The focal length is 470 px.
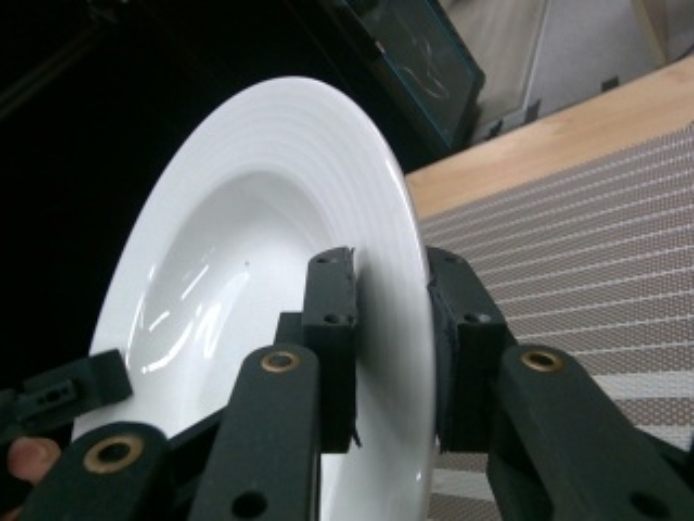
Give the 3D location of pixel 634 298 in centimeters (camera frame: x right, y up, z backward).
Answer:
(13.1, -1.7, -21.5)

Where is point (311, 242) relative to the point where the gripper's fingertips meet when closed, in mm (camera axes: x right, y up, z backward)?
(-21, 13, -49)

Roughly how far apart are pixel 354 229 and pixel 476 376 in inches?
1.79

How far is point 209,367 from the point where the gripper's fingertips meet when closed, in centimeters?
11.8

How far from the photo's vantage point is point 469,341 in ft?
0.24

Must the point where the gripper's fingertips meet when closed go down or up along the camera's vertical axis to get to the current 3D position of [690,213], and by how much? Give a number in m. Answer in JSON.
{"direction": "up", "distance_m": 0.029}

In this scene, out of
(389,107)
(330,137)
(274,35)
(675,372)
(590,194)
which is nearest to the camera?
(330,137)

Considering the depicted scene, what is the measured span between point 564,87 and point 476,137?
335mm

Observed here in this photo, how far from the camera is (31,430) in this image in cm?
19.7

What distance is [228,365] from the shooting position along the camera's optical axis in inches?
7.57

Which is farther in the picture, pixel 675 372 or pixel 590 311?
pixel 590 311

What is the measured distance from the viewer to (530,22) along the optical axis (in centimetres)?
209.4

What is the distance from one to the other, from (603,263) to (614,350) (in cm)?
5.2

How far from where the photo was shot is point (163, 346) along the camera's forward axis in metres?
0.22

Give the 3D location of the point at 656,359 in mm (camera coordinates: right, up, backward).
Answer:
(126, -40, -191)

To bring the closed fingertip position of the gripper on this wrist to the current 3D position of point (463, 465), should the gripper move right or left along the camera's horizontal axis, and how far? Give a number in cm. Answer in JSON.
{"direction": "right", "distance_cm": 4.5}

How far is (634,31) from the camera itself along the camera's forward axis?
1.53m

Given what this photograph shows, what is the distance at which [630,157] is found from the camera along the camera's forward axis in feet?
0.90

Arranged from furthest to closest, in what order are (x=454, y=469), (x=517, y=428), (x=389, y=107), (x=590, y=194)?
1. (x=389, y=107)
2. (x=590, y=194)
3. (x=454, y=469)
4. (x=517, y=428)

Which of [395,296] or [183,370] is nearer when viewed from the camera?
[395,296]

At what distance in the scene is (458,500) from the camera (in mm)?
208

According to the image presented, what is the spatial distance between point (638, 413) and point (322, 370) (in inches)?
6.47

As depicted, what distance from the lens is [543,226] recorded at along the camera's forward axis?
0.935 feet

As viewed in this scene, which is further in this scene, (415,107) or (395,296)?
(415,107)

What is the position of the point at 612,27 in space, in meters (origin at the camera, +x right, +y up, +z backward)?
(0.926, 0.815, -1.635)

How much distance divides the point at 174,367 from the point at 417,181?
0.29 m

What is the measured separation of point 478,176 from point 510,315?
0.15 metres
